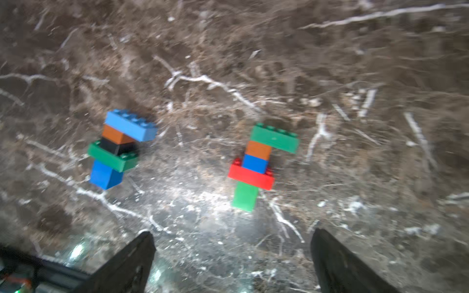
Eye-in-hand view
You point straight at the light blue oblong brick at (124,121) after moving 16.7 cm left and 0.9 cm up.
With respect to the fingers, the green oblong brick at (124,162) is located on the left.
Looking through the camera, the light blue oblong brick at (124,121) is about 24.6 cm away.
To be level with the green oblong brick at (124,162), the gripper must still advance 15.6 cm.
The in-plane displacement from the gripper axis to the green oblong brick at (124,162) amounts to 17.4 cm left and 4.9 cm down.
